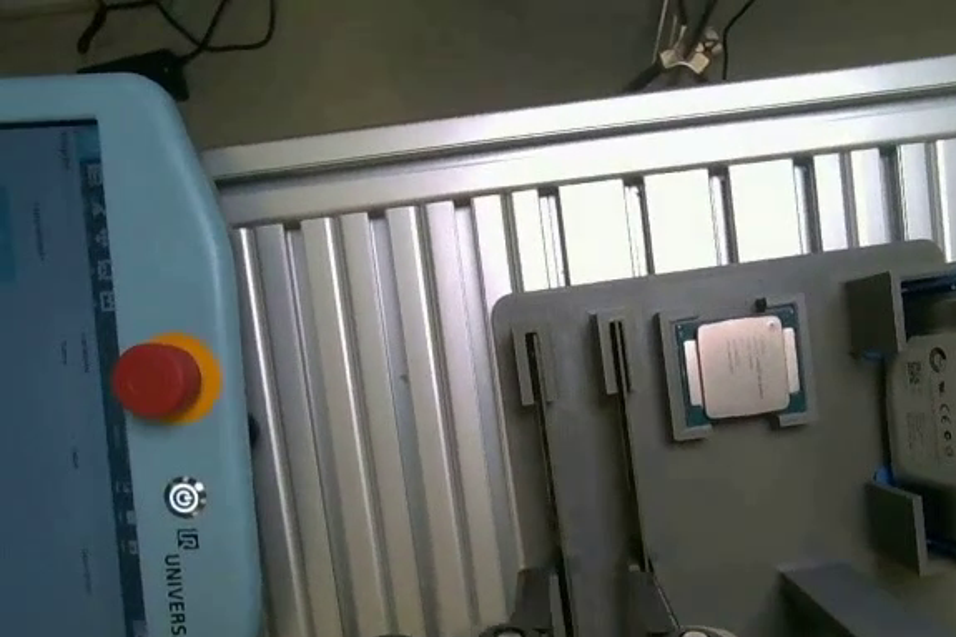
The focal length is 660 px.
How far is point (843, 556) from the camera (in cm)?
30.6
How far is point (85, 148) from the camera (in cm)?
26.5
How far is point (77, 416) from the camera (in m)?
0.274
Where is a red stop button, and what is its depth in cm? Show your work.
Pixel: (157, 378)
Edges: (156, 343), (156, 419)
Span in the image = 419 - 343 = 76 px
True span ≈ 2.9 cm
Depth = focal length · true span / span in the image = 660 · 2.9 / 76 = 25.2 cm
